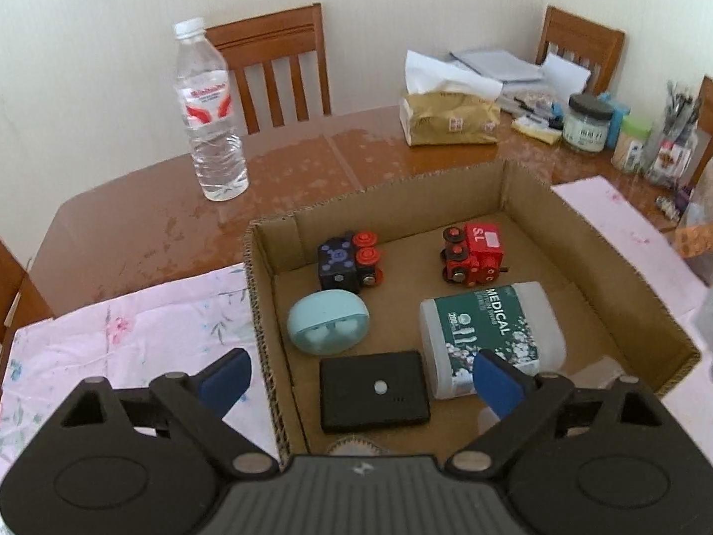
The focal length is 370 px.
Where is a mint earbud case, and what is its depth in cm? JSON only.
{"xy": [327, 322], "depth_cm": 25.2}
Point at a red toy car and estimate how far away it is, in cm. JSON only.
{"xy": [474, 255], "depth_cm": 28.4}
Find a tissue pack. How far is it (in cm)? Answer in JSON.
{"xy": [449, 117], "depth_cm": 45.5}
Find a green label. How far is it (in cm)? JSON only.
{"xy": [492, 337], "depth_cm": 20.6}
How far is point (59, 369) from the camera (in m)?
0.26
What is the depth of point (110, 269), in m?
0.36
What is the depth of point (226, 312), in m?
0.30
